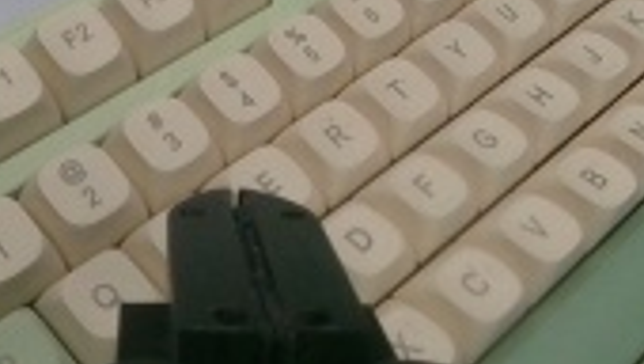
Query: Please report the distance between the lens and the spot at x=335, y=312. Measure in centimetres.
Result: 7.8 cm
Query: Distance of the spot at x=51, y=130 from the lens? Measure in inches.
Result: 6.0 in
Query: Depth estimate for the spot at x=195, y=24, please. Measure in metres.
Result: 0.171 m
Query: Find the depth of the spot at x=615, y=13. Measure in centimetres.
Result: 20.6 cm
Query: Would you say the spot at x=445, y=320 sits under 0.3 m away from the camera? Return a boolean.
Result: True
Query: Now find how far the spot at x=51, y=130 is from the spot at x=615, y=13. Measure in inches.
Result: 5.2 in
